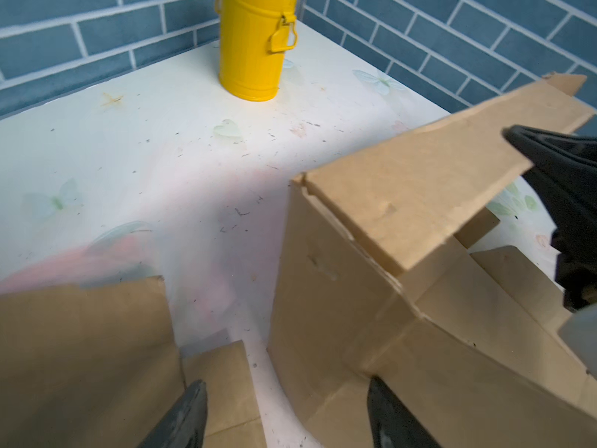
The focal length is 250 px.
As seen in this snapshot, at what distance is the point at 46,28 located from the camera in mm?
278

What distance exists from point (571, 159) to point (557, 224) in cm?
3.3

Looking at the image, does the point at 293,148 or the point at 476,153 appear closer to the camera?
the point at 476,153

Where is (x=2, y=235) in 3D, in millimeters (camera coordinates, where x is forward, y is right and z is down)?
(192, -244, 8)

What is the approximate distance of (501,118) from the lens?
0.18 meters

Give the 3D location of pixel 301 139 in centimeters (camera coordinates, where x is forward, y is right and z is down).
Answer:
(36.7, 0.2, -11.0)

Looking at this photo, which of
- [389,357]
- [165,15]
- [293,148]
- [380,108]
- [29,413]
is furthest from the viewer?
[380,108]

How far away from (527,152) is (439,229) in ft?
0.35

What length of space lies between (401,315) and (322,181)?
4.8 cm

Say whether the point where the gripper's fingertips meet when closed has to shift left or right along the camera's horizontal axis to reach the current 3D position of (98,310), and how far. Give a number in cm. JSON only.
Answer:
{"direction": "left", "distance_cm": 12.7}

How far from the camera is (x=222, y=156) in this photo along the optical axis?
0.31 metres

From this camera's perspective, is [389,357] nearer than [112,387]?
Yes

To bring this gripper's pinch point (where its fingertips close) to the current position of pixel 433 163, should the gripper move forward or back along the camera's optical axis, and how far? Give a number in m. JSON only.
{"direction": "forward", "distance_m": 0.028}

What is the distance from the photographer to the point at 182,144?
29.9 centimetres

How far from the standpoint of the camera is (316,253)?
0.10m

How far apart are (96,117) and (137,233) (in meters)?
0.16

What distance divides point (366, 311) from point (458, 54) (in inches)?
25.73

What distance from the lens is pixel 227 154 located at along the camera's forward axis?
311 mm

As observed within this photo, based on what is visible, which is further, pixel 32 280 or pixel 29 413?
pixel 32 280

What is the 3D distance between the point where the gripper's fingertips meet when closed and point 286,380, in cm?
9.7

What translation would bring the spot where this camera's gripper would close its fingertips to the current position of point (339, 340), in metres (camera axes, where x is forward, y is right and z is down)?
(0.013, 0.023, -0.013)

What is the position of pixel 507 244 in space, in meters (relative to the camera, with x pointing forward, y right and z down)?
(0.374, 0.297, 0.029)

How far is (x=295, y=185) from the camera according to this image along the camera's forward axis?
93mm

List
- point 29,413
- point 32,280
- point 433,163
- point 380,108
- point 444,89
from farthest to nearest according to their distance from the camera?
point 444,89 → point 380,108 → point 32,280 → point 29,413 → point 433,163

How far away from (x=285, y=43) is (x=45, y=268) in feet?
1.15

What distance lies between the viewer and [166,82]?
352 millimetres

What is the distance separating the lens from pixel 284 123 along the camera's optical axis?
0.38m
